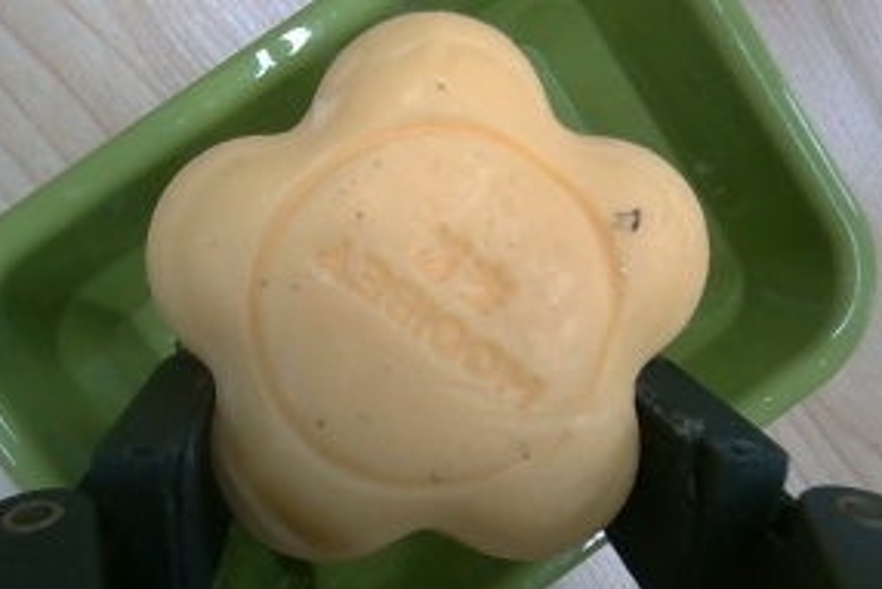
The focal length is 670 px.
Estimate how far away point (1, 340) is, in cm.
9.4
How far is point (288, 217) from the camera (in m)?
0.068
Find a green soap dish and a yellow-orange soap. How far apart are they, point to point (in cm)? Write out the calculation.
Green soap dish: at (35, 303), depth ~ 10.1 cm
Yellow-orange soap: at (430, 257), depth ~ 6.6 cm
Difference across the image ~ 5.7 cm
Depth difference = 10.1 - 6.6 = 3.5 cm
Straight-line distance = sqrt(difference across the image**2 + depth difference**2) = sqrt(5.7**2 + 3.5**2) = 6.7 cm
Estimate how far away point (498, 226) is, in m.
0.067
